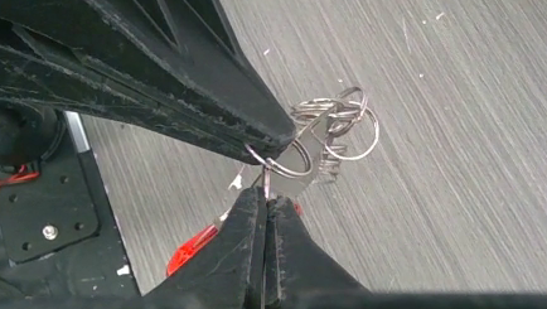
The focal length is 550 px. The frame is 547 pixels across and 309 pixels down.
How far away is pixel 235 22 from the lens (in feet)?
1.61

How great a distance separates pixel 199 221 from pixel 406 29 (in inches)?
10.02

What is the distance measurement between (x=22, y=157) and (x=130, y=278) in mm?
120

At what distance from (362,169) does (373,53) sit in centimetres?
11.1

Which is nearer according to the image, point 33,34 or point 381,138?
point 33,34

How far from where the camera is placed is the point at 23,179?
42.0 centimetres

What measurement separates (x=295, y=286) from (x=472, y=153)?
411mm

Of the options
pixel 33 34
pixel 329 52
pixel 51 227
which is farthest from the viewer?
pixel 329 52

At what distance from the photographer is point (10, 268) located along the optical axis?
0.41 m

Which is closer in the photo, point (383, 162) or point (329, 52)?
point (383, 162)

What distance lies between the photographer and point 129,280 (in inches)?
16.26

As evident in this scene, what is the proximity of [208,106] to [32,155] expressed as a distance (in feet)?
1.05

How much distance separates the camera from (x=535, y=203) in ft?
1.47

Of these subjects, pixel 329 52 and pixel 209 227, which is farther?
pixel 329 52

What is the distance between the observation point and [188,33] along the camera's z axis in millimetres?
148

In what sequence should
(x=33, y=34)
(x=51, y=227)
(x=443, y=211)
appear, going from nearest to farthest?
(x=33, y=34) < (x=51, y=227) < (x=443, y=211)

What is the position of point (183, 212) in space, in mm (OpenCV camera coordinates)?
(-71, 46, 433)

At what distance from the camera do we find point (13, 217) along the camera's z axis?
41.5cm

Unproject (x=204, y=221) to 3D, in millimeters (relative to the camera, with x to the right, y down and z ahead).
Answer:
(-54, 52, 432)

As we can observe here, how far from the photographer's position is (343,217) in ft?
1.44

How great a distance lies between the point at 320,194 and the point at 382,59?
139 millimetres

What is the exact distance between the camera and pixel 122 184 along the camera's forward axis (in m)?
0.44

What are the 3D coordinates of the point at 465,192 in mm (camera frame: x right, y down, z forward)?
(159, 31, 449)
